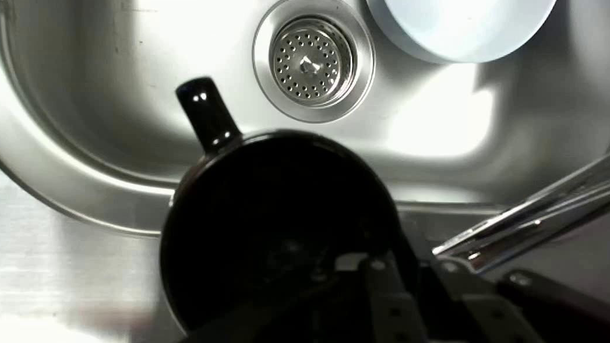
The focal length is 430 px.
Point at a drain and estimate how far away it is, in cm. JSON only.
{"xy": [309, 62], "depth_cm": 41.8}
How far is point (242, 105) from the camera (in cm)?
40.6
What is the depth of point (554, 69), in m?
0.406
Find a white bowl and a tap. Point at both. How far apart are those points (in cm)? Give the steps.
White bowl: pixel (462, 28), depth ≈ 43.0 cm
Tap: pixel (556, 200), depth ≈ 27.5 cm
Gap in the image plane ≈ 17.6 cm
Depth gap = 43.0 − 27.5 = 15.5 cm
Straight-line distance = √(gap in the image plane² + depth gap²) = √(17.6² + 15.5²) = 23.5 cm
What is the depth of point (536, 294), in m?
0.113
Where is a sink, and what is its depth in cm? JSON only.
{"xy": [43, 161], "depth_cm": 22.3}
